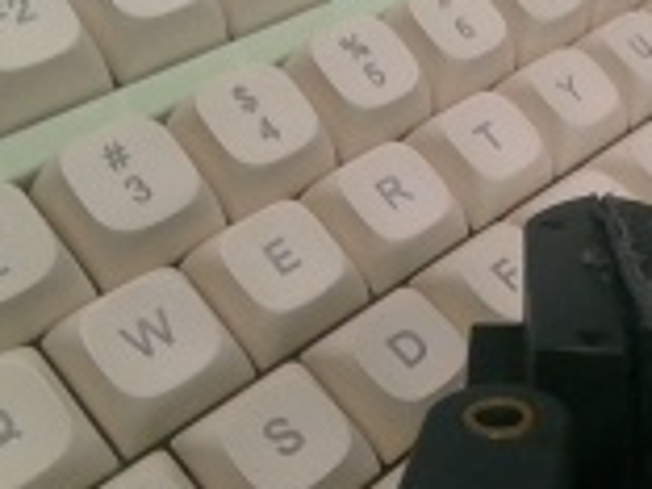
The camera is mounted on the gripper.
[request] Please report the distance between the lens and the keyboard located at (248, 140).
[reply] Roughly 124 millimetres from the viewpoint.
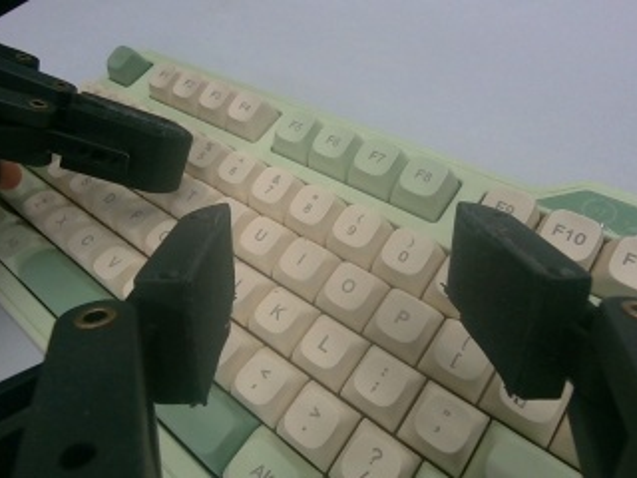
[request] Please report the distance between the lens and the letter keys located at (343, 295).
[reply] Roughly 135 millimetres from the viewpoint.
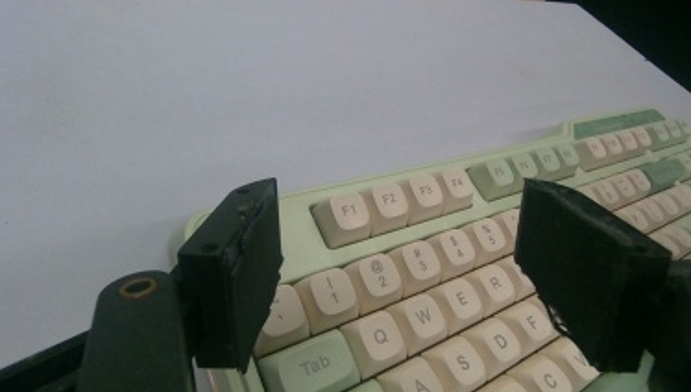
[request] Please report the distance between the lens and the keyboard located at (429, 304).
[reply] Roughly 141 millimetres from the viewpoint.
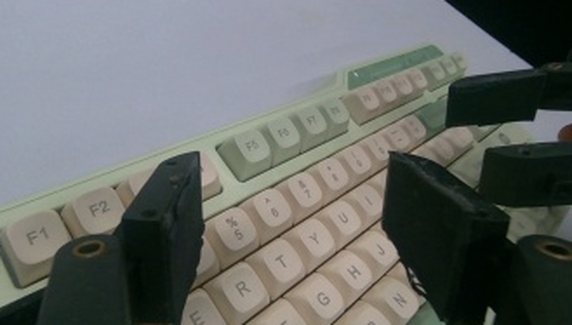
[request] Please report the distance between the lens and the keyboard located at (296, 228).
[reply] Roughly 150 millimetres from the viewpoint.
